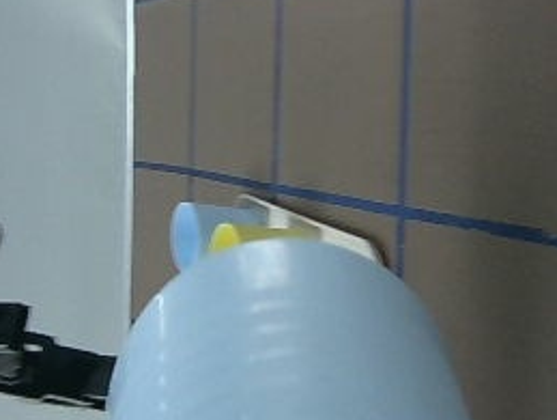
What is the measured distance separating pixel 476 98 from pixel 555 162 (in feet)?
0.330

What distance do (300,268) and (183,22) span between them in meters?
1.157

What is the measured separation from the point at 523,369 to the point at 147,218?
81.1cm

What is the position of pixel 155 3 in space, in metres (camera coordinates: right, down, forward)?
(-0.172, -0.289, 1.396)

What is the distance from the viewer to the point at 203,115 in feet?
4.104

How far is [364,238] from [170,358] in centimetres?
75.6

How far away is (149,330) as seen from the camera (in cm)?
18.4

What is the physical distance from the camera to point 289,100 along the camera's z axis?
1045 mm

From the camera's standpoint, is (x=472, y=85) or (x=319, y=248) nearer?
(x=319, y=248)

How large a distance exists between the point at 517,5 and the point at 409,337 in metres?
0.602

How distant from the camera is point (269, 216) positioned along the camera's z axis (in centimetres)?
107.1

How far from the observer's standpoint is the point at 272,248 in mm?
190

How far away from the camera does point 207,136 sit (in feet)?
4.062

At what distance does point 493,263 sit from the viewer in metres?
0.758

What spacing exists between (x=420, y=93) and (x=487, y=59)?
0.089 m

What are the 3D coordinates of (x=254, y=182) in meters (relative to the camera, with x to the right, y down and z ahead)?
(-0.027, -0.031, 1.122)

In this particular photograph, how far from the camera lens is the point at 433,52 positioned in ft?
2.693

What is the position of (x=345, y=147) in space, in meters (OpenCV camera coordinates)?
(0.063, -0.059, 0.949)

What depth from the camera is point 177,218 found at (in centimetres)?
109.9
